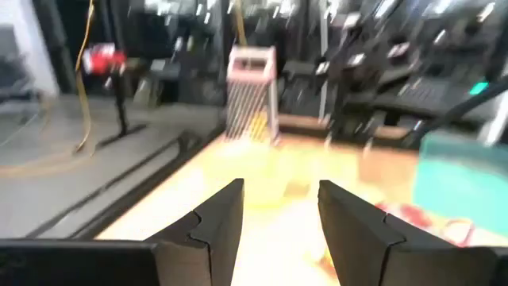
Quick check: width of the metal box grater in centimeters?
12.6 centimetres

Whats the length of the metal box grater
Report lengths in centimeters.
23.3 centimetres

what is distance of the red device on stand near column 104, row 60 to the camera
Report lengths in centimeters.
223.9 centimetres

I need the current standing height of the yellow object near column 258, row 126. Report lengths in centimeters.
8.3 centimetres

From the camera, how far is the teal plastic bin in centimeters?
54.5 centimetres

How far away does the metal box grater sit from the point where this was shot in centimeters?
64.1 centimetres

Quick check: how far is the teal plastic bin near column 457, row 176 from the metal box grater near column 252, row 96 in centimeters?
48.9 centimetres

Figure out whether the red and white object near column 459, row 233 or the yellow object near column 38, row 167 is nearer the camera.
the red and white object

